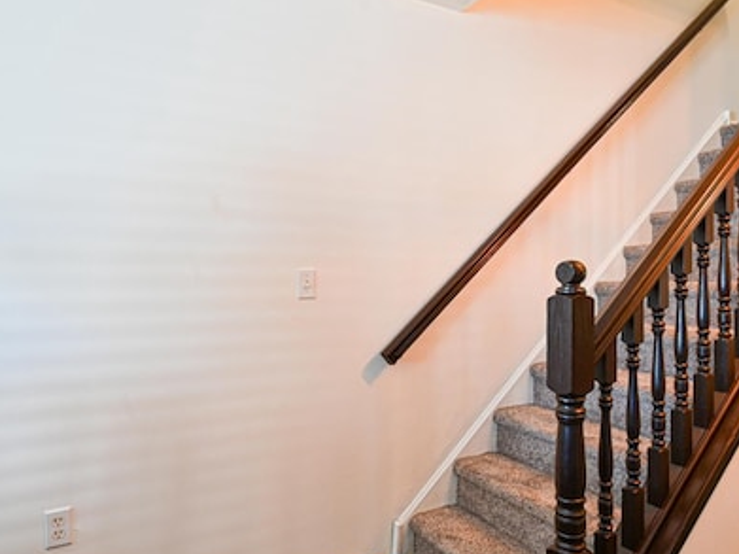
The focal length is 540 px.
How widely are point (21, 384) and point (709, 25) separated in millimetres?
3710

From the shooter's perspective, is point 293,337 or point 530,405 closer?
point 293,337

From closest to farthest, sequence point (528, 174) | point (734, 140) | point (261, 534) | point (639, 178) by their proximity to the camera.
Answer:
1. point (734, 140)
2. point (261, 534)
3. point (528, 174)
4. point (639, 178)

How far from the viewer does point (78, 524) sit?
5.41ft

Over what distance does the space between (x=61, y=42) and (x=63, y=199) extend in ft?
1.46

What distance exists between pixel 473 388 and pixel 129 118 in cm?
160

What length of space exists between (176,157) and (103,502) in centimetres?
107

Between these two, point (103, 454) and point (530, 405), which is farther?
point (530, 405)

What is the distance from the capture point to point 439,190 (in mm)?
2147

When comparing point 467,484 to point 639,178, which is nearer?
point 467,484

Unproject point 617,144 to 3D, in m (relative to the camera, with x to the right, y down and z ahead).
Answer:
(1.28, -0.68, 2.68)

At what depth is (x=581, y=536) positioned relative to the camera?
127 centimetres

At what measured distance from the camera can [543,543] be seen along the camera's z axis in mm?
1701

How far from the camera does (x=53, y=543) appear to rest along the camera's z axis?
5.31 ft

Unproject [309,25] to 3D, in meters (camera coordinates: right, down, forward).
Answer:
(-0.20, -0.88, 1.91)

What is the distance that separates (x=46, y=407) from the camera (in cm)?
161

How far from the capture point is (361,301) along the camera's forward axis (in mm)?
2008

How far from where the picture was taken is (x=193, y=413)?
1.77 metres

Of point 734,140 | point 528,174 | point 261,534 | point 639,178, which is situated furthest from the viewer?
point 639,178

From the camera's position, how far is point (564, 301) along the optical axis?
122 cm

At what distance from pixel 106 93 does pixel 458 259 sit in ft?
4.39

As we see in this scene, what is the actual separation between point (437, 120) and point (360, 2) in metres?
0.51

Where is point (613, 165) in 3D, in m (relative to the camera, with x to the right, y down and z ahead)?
(1.26, -0.57, 2.67)
